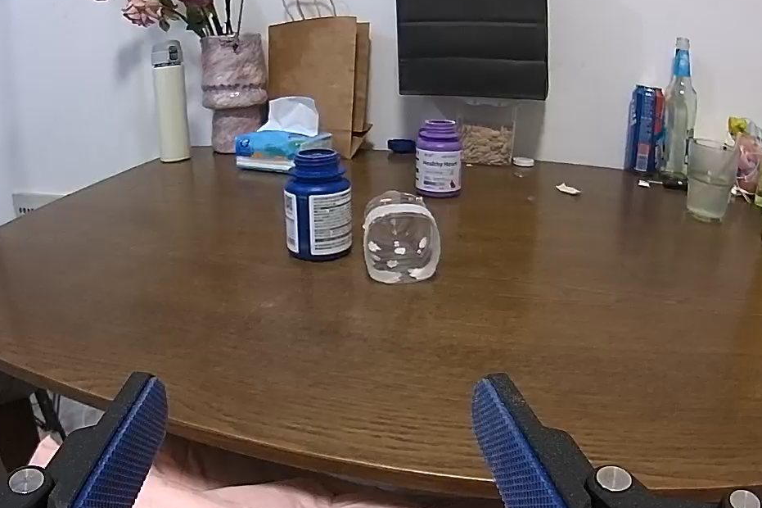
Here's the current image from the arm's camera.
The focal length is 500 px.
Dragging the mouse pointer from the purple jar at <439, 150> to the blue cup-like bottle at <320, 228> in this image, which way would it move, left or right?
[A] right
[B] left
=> B
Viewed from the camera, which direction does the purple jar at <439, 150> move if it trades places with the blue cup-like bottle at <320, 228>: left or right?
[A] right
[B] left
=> B
